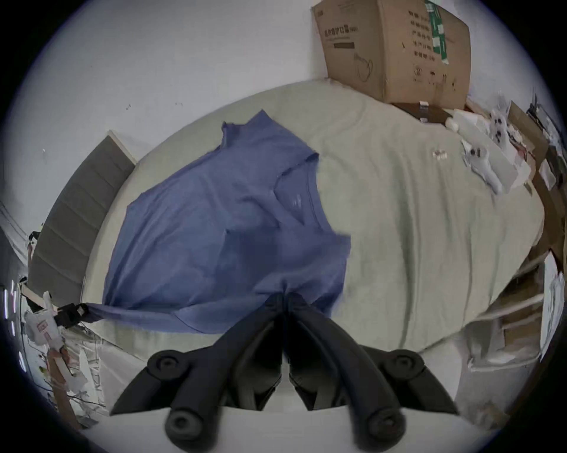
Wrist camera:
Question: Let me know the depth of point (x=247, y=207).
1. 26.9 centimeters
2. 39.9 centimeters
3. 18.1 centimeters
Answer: 1.

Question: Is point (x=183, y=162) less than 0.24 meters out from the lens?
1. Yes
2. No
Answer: 2.

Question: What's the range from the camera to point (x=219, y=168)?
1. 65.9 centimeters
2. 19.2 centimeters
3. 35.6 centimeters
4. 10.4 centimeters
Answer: 3.

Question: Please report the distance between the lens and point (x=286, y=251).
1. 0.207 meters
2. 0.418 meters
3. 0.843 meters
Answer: 1.

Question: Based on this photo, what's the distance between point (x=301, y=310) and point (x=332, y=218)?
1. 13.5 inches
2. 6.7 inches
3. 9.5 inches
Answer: 2.

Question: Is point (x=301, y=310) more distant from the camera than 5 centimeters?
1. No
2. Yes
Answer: 2.

